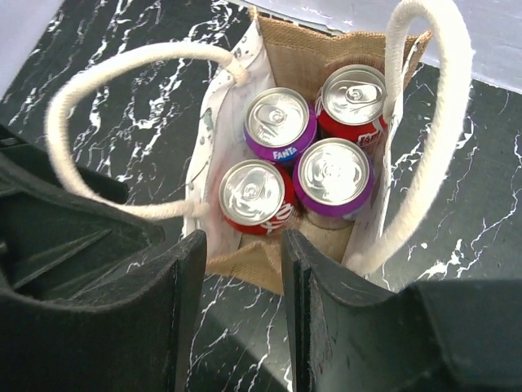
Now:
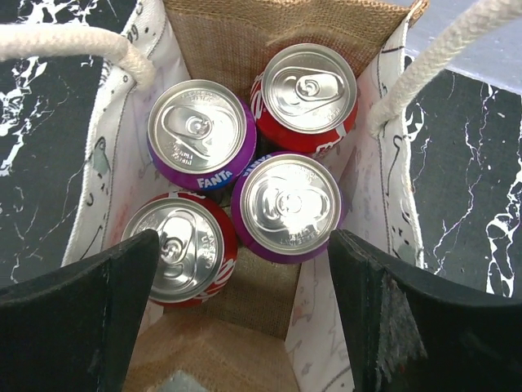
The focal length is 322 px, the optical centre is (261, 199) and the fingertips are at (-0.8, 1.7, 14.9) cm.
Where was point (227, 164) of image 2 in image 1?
[294, 142]
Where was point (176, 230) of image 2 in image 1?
[254, 180]
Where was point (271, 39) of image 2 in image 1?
[327, 62]
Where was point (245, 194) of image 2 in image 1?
[303, 163]
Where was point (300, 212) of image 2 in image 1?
[339, 177]
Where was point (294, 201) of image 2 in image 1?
[335, 169]
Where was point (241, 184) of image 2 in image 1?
[300, 157]
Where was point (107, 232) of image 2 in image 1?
[210, 170]
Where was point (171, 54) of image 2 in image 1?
[263, 69]
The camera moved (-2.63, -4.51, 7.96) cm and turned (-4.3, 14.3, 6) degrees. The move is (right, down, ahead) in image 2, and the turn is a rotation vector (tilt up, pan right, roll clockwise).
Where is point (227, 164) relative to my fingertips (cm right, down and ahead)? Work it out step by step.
Same point in image 1: (294, 142)
Lens distortion: small
With the camera's turn undone = (294, 142) rotated by (4.3, -14.3, -6) degrees = (206, 117)
Parallax in y = 117 - 164 = -47 px
Pixels from centre = 117 - 199 = -82 px
Depth = (focal length * move down - pixels from centre * move ahead) / parallax = (322 * (-4.51) - (-82) * 7.96) / (-47) = (-1452.22 - (-652.72)) / (-47) = -799.5 / (-47) = 17.0 cm
Right of the camera = (x - centre x) * depth / focal length = (227 - 261) * 17.0 / 322 = -1.8 cm
Down from the camera = (y - centre y) * depth / focal length = (164 - 199) * 17.0 / 322 = -1.8 cm
From the fingertips = (right, down, depth) - fingertips = (-1.8, -1.8, 17.0) - (-0.8, 1.7, 14.9) = (-1.0, -3.5, 2.1) cm
Between the fingers? no
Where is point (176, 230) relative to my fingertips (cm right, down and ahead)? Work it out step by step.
Same point in image 1: (254, 180)
Lens distortion: small
With the camera's turn undone = (254, 180) rotated by (4.3, -14.3, -6) degrees = (168, 160)
Parallax in y = 160 - 230 = -70 px
Pixels from centre = 160 - 199 = -39 px
Depth = (focal length * move down - pixels from centre * move ahead) / parallax = (322 * (-4.51) - (-39) * 7.96) / (-70) = (-1452.22 - (-310.44)) / (-70) = -1141.78 / (-70) = 16.3 cm
Right of the camera = (x - centre x) * depth / focal length = (176 - 261) * 16.3 / 322 = -4.3 cm
Down from the camera = (y - centre y) * depth / focal length = (230 - 199) * 16.3 / 322 = 1.6 cm
From the fingertips = (right, down, depth) - fingertips = (-4.3, 1.6, 16.3) - (-0.8, 1.7, 14.9) = (-3.5, -0.1, 1.4) cm
Between the fingers? maybe
